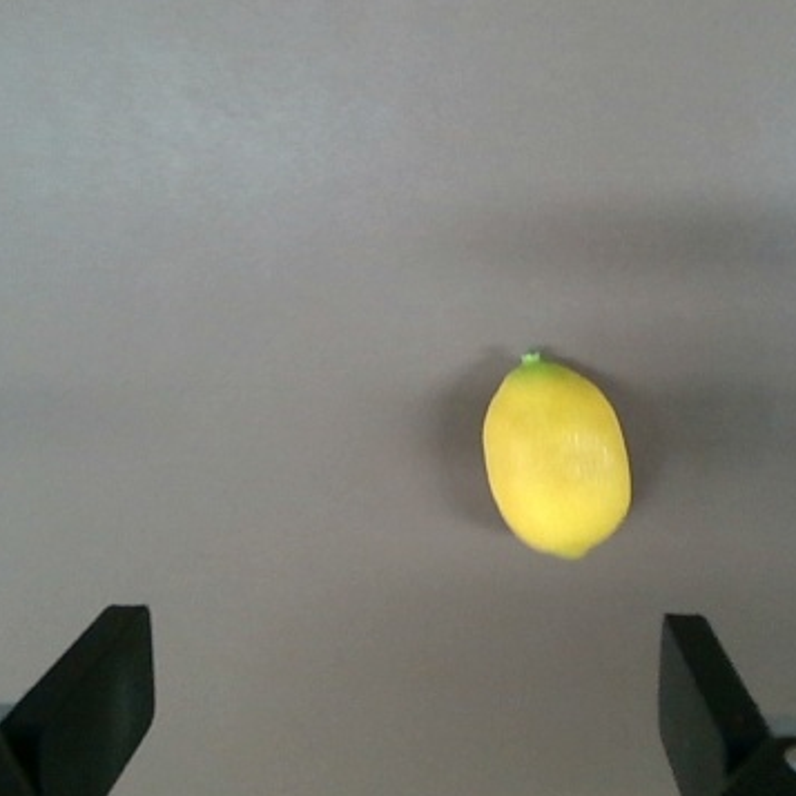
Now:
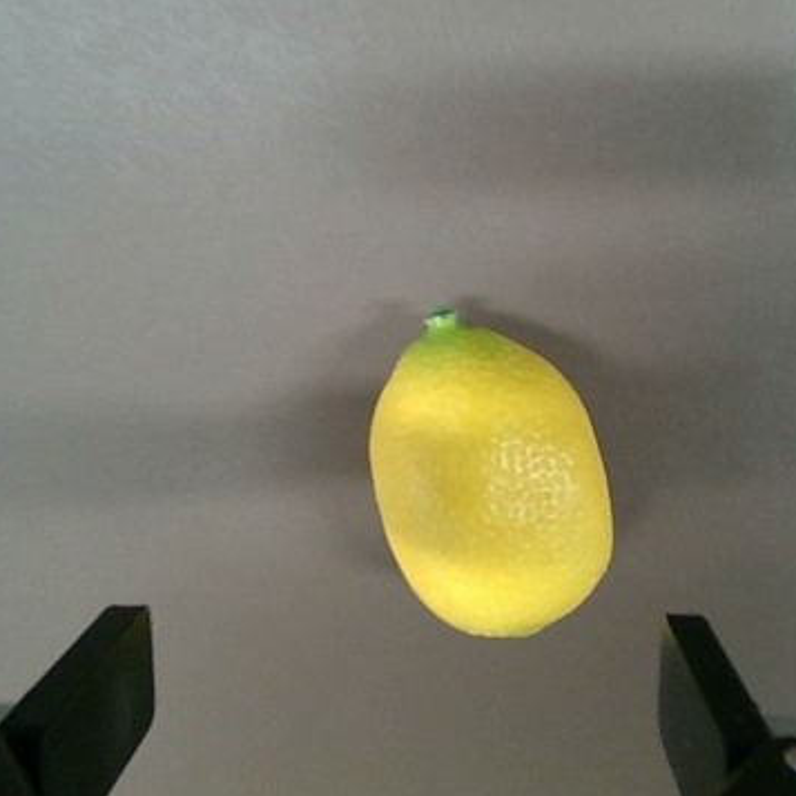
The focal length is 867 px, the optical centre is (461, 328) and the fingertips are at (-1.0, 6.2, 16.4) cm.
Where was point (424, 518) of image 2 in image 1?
[519, 470]
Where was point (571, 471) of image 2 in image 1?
[607, 449]
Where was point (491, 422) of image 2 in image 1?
[562, 416]
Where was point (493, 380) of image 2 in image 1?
[563, 392]
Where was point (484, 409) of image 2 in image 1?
[558, 408]
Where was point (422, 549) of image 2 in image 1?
[514, 491]
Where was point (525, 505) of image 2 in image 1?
[580, 466]
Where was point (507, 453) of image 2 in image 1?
[570, 434]
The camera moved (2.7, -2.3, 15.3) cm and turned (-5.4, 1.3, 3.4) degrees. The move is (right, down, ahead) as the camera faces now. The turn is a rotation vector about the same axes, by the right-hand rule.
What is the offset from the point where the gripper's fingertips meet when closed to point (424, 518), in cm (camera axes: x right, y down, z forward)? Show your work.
In image 1: (519, 470)
Lens distortion: small
Corrected for the turn = (519, 470) rotated by (5.4, -1.3, -3.4) degrees = (505, 384)
Parallax in y = 384 - 518 = -134 px
Pixels from centre = 384 - 328 = 56 px
Depth = (focal length * move down - pixels from centre * move ahead) / parallax = (867 * (-2.3) - 56 * 15.3) / (-134) = (-1994.1 - 856.8) / (-134) = -2850.9 / (-134) = 21.3 cm
Right of the camera = (x - centre x) * depth / focal length = (424 - 461) * 21.3 / 867 = -0.9 cm
Down from the camera = (y - centre y) * depth / focal length = (518 - 328) * 21.3 / 867 = 4.7 cm
Offset = (right, down, depth) - fingertips = (-0.9, 4.7, 21.3) - (-1.0, 6.2, 16.4) = (0.1, -1.5, 4.9) cm
Is that point where the fingertips would close? no
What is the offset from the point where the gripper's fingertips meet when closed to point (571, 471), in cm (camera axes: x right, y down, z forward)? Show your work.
In image 1: (607, 449)
Lens distortion: small
Corrected for the turn = (607, 449) rotated by (5.4, -1.3, -3.4) degrees = (590, 358)
Parallax in y = 358 - 471 = -113 px
Pixels from centre = 358 - 328 = 30 px
Depth = (focal length * move down - pixels from centre * move ahead) / parallax = (867 * (-2.3) - 30 * 15.3) / (-113) = (-1994.1 - 459) / (-113) = -2453.1 / (-113) = 21.7 cm
Right of the camera = (x - centre x) * depth / focal length = (571 - 461) * 21.7 / 867 = 2.8 cm
Down from the camera = (y - centre y) * depth / focal length = (471 - 328) * 21.7 / 867 = 3.6 cm
Offset = (right, down, depth) - fingertips = (2.8, 3.6, 21.7) - (-1.0, 6.2, 16.4) = (3.8, -2.6, 5.3) cm
Is that point where the fingertips would close? no
